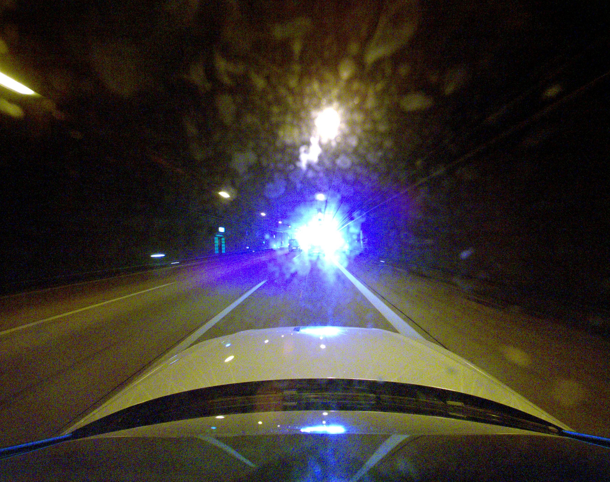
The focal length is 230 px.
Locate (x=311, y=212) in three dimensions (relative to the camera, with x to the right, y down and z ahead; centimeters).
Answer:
(27, -330, 2833)

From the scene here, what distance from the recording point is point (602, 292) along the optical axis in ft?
13.8

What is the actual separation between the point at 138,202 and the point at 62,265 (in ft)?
18.2

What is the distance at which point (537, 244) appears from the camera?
212 inches

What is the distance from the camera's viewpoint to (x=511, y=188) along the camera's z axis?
6.01 metres

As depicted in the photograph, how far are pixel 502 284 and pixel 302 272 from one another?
780 centimetres

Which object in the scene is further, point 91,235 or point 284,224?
point 284,224

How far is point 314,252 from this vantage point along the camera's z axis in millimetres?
23024

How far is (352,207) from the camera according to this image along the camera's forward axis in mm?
25266

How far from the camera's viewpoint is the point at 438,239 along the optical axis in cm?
971

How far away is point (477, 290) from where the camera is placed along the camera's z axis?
6.43m

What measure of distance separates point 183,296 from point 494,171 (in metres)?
9.63

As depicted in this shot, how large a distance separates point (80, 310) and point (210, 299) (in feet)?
9.16

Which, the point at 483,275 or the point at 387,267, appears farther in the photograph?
the point at 387,267

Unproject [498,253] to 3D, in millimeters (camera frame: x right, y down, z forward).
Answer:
(5436, 391, 6564)

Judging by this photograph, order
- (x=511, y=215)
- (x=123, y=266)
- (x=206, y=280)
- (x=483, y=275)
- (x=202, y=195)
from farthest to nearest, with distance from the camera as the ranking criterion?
(x=202, y=195) → (x=123, y=266) → (x=206, y=280) → (x=483, y=275) → (x=511, y=215)

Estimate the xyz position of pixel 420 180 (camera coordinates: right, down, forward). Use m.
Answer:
(5.03, -2.66, 10.34)

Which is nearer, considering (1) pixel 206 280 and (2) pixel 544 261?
(2) pixel 544 261

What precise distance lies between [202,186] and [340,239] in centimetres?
4610

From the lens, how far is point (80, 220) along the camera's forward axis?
10.6 metres

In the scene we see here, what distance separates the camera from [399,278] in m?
9.33

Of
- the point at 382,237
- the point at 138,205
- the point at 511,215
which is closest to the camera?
the point at 511,215

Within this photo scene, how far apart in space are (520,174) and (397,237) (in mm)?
9083
